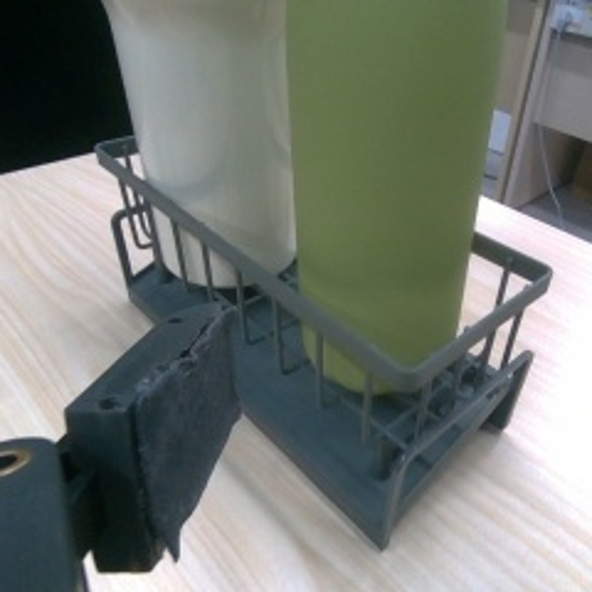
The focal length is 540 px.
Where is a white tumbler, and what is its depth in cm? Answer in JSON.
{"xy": [201, 48], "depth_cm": 21.4}
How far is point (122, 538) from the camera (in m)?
0.069
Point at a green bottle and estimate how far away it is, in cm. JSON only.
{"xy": [393, 57], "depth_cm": 14.8}
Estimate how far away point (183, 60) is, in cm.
21.7
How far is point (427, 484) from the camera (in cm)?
24.1
